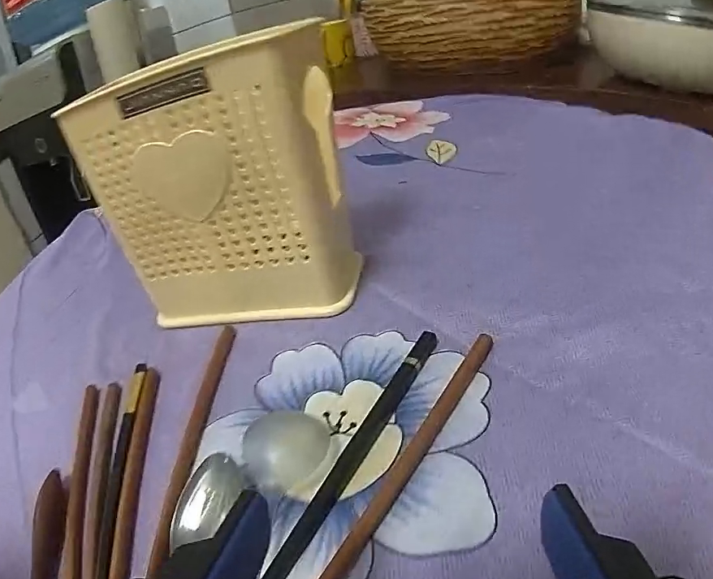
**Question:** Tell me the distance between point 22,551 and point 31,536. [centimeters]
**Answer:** Around 1.0 cm, point to point.

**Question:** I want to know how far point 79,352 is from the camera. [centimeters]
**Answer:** Roughly 31.3 cm.

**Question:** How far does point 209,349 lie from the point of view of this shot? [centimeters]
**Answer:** Close to 27.9 cm.

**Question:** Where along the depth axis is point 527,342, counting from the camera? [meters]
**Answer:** Its depth is about 0.226 m.

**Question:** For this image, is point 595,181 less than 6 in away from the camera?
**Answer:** nope

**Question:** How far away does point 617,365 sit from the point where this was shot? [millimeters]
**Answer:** Around 199 mm.

